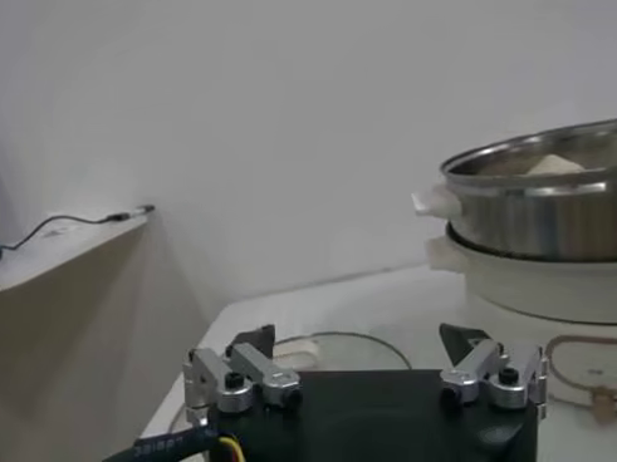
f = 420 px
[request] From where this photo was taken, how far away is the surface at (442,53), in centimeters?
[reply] 68.9 cm
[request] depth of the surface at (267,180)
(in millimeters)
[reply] 777 mm
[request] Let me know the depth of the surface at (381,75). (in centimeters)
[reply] 70.9 cm
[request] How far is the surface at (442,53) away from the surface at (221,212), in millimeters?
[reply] 486 mm
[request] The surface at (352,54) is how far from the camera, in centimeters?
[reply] 70.5 cm
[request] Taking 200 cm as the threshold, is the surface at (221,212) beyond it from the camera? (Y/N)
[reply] N
